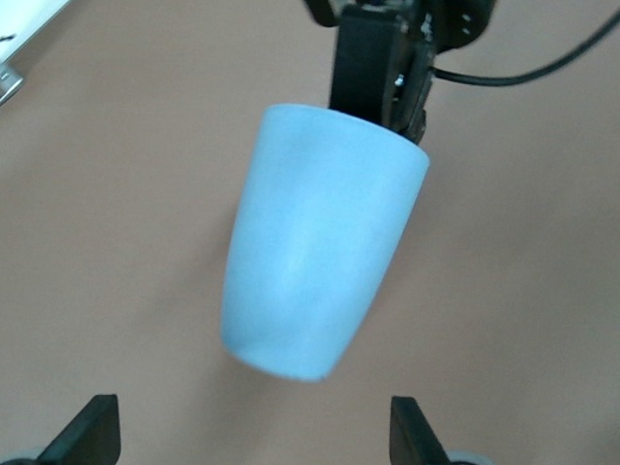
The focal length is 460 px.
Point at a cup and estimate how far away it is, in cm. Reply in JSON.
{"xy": [333, 180], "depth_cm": 25.0}
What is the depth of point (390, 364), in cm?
57.9
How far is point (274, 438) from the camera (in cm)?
55.8
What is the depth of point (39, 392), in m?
0.547
